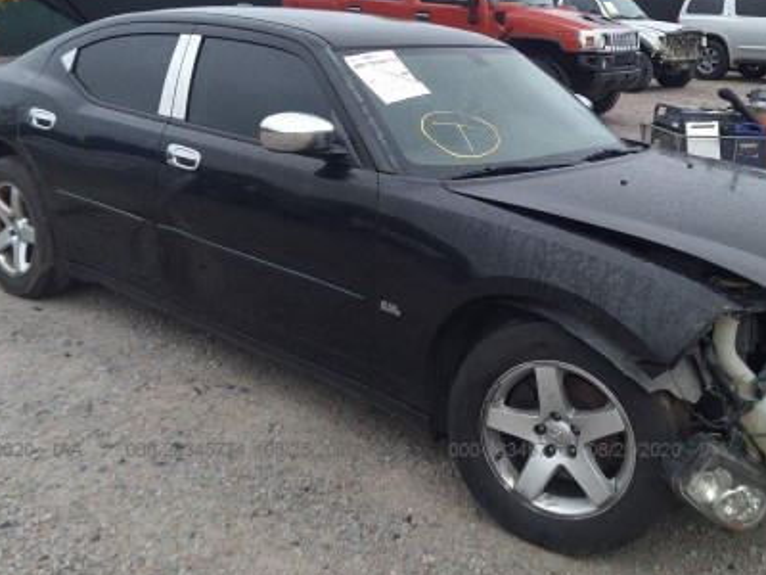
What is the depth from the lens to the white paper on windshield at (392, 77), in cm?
342.2
